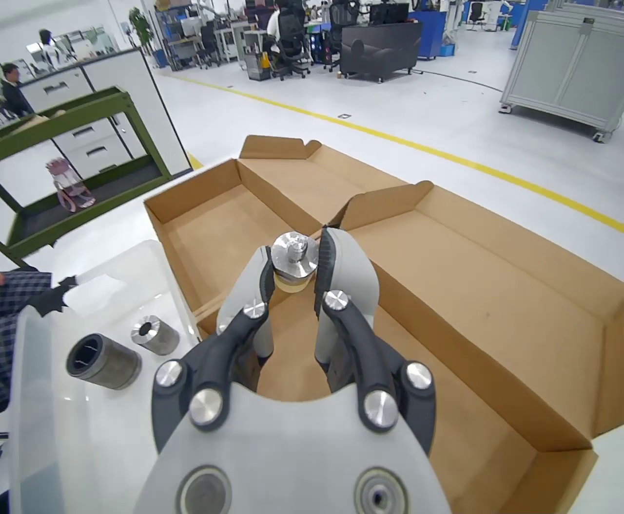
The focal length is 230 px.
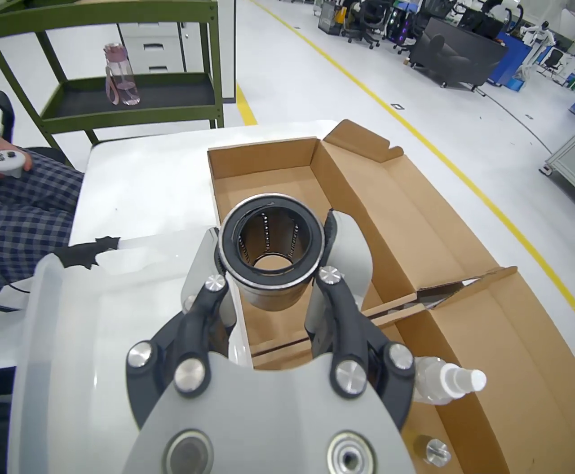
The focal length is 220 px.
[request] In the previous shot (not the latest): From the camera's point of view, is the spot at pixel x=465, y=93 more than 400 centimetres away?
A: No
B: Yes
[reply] A: No
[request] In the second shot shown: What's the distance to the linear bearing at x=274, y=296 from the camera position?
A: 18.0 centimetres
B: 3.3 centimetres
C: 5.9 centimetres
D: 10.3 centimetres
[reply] D: 10.3 centimetres
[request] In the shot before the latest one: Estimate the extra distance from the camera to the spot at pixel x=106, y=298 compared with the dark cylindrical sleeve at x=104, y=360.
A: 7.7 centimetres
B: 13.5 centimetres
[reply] A: 7.7 centimetres
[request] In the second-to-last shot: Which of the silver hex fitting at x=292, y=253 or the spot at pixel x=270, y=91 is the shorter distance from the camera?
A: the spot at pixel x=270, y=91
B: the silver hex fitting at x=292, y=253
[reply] B: the silver hex fitting at x=292, y=253
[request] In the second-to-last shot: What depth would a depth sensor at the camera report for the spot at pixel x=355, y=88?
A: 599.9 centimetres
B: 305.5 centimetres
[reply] B: 305.5 centimetres
